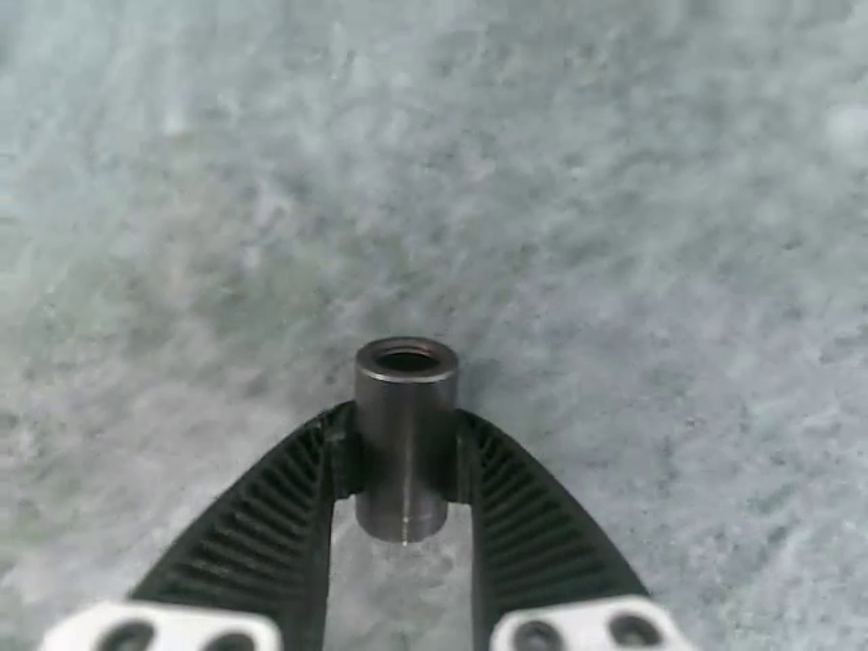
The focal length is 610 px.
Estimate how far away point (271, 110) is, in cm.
11.3
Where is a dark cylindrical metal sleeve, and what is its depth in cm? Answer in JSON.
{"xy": [404, 373], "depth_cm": 10.6}
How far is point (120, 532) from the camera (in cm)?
13.4
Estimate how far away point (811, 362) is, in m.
0.12
